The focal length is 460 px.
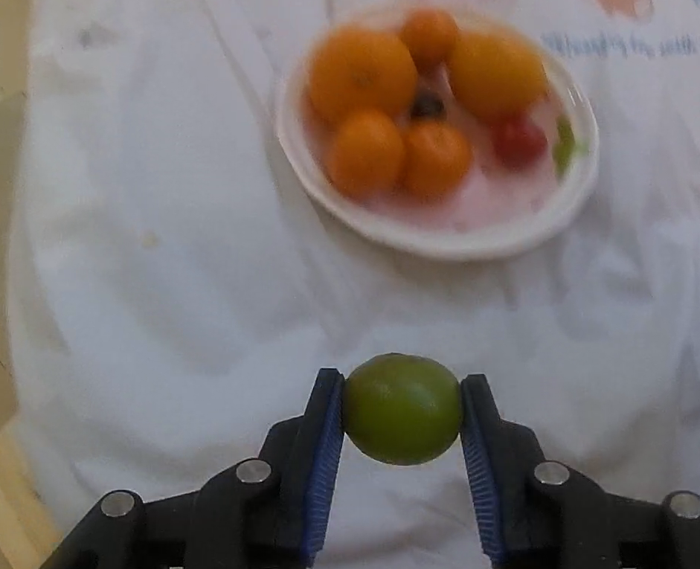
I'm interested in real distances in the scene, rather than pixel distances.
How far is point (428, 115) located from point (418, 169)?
0.051 m

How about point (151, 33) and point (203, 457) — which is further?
point (151, 33)

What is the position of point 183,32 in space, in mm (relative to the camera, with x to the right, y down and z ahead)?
(-121, -173, 271)

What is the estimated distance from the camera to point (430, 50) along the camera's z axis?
26.0 cm

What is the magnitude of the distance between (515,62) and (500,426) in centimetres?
22.5

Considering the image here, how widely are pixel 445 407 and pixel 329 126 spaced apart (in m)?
0.201

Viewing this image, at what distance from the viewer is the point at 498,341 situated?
0.232 meters

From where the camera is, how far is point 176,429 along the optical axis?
0.662 ft

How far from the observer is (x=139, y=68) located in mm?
253

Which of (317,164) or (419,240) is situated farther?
(317,164)

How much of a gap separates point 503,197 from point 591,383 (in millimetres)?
118

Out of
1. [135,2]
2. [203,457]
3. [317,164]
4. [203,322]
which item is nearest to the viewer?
[203,457]

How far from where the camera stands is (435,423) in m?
0.104

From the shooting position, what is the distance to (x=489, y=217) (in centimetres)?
24.6

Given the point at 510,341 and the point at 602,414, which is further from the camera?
the point at 510,341

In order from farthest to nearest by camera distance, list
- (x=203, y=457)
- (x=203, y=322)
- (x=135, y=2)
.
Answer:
(x=135, y=2)
(x=203, y=322)
(x=203, y=457)

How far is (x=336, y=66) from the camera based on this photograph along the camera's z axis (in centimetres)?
22.7

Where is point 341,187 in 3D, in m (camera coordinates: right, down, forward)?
(-0.005, -0.050, 0.233)

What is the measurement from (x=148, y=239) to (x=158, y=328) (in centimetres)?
4.8

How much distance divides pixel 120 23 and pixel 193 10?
2.18 inches

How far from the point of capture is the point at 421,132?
0.234 meters

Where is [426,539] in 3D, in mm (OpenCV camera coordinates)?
(33, 120, 190)

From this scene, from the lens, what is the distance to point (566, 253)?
0.243 metres
